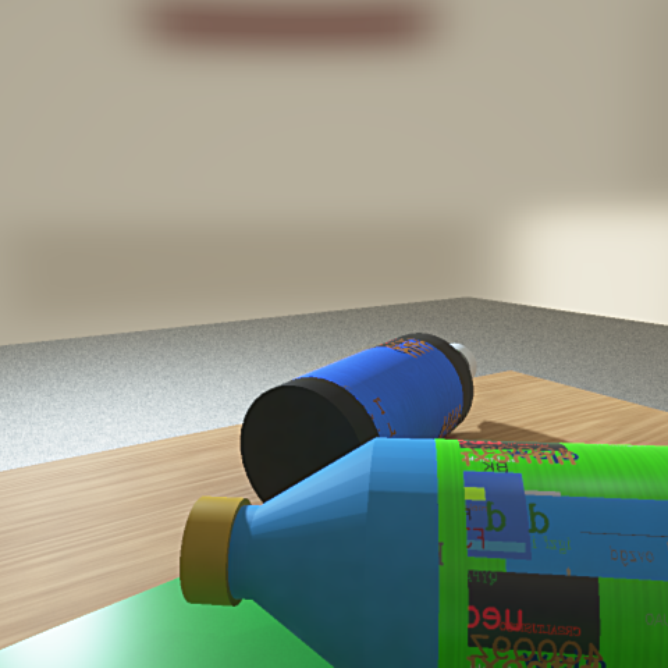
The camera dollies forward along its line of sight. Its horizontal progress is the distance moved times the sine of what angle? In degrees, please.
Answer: 79
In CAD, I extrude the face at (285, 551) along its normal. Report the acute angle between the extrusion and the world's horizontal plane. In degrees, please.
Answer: 27
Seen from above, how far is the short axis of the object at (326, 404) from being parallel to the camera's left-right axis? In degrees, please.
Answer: 32
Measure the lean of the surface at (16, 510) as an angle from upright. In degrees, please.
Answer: 90
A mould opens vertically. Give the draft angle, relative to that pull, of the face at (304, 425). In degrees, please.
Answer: 0
